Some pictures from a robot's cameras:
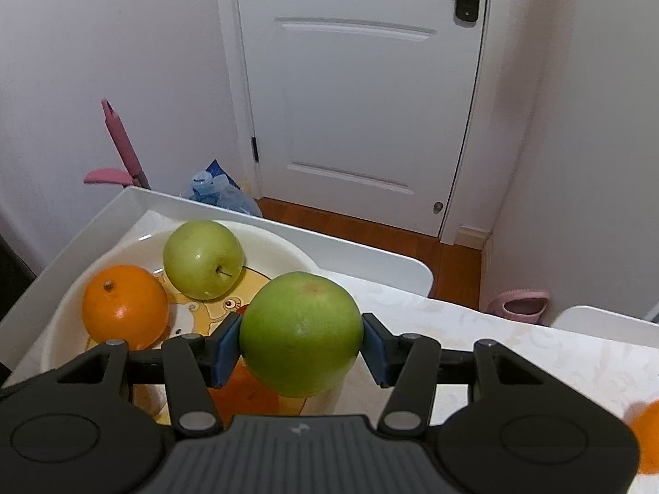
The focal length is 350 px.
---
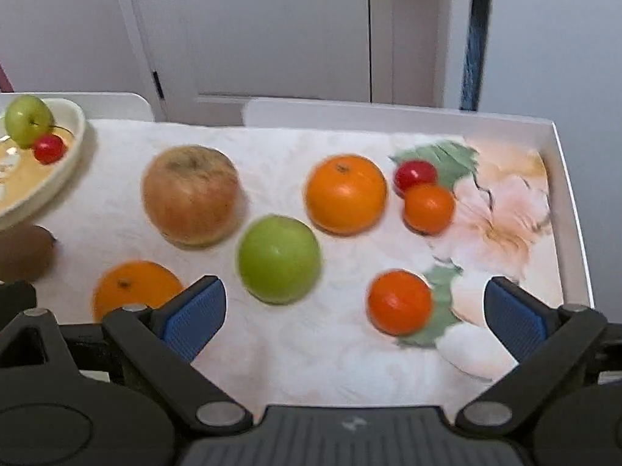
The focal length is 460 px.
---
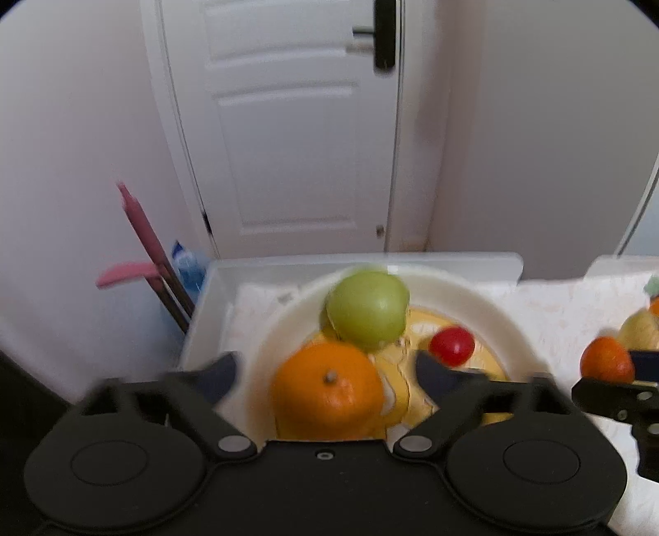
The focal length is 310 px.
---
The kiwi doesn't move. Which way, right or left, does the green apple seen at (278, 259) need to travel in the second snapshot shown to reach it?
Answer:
left
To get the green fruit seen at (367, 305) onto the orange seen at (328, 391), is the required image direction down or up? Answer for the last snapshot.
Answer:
down
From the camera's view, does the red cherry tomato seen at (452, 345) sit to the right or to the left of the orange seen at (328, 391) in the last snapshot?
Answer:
right
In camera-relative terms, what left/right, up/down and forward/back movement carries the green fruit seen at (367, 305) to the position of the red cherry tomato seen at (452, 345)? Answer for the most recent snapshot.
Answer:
right: 2.3 inches; down: 1.1 inches; forward: 0.2 inches
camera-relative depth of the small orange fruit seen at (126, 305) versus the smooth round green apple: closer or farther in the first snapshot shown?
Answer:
farther
